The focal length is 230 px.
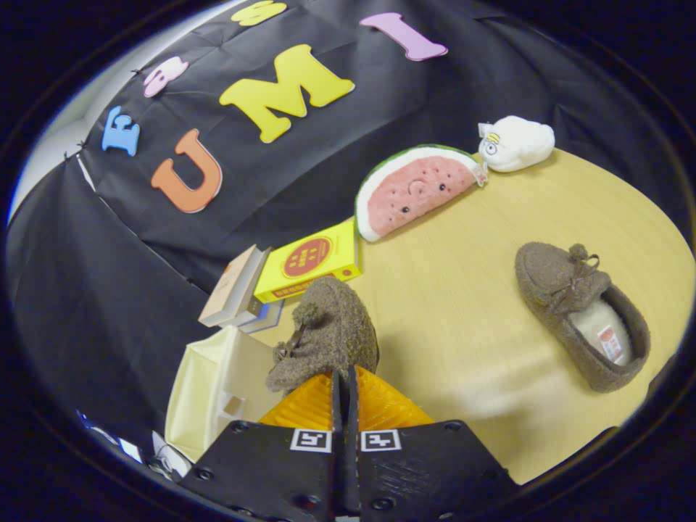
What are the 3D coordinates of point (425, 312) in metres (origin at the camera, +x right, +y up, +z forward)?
(0.116, -0.087, 0.328)

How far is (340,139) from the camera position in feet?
2.071

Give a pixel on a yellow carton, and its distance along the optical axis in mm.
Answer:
[312,263], 520 mm

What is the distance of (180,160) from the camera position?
2.084 ft

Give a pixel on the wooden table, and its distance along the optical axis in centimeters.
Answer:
(465,325), 27.0 centimeters

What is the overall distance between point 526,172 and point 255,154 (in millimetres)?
779

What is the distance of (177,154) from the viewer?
2.014ft

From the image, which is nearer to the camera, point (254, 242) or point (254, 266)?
point (254, 266)

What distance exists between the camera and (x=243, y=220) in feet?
2.656

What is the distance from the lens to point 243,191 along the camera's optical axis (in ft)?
2.419

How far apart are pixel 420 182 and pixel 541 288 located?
33.0cm

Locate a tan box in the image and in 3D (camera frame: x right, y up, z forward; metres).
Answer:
[235, 285], at (-0.307, -0.075, 0.586)

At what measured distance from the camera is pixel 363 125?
599mm

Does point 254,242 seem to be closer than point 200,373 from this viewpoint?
No

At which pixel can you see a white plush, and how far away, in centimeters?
(516,144), 32.0 centimeters

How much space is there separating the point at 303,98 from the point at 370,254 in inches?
23.20

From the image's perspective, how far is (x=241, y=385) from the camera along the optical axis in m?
0.235

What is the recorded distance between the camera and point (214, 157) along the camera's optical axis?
25.50 inches

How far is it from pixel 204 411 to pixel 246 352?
0.766 feet

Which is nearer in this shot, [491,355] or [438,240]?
[491,355]

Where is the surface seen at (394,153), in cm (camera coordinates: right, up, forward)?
(14.5, 39.2, 65.7)

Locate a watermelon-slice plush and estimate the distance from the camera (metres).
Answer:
(417, 189), 0.434 metres

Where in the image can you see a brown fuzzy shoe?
[325, 325]
